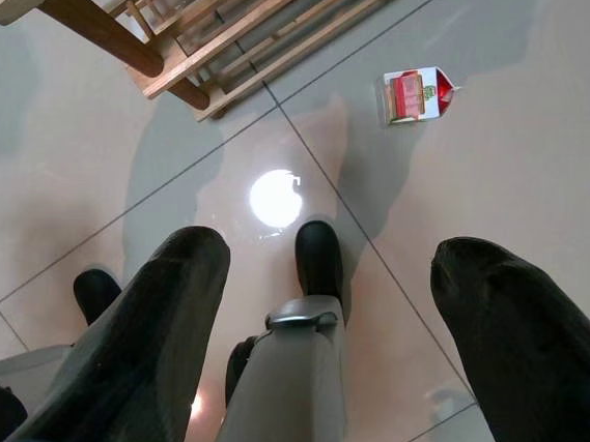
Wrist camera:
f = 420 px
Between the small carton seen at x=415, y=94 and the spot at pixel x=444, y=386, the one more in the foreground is the small carton seen at x=415, y=94.
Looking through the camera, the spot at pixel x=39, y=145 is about 67.7 cm away.
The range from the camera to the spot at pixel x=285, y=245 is 68.9 cm.
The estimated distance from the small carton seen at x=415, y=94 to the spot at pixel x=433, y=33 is 13.3 cm.
